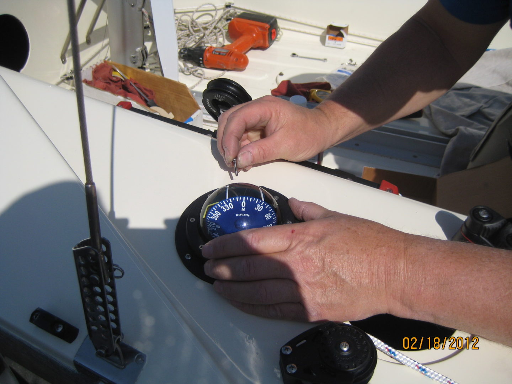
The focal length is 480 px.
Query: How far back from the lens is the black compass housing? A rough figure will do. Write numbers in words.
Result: Fifty-three centimetres
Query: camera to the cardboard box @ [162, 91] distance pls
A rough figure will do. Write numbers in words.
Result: Ninety-six centimetres
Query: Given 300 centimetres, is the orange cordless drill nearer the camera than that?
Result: Yes
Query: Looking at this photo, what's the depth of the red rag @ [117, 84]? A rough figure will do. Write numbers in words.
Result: Ninety-five centimetres
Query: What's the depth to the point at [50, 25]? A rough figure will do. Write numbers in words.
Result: Eighty-eight centimetres
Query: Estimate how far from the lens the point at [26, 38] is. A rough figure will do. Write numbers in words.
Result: Eighty-five centimetres
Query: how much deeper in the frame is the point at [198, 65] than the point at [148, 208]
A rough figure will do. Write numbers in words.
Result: Sixty-two centimetres
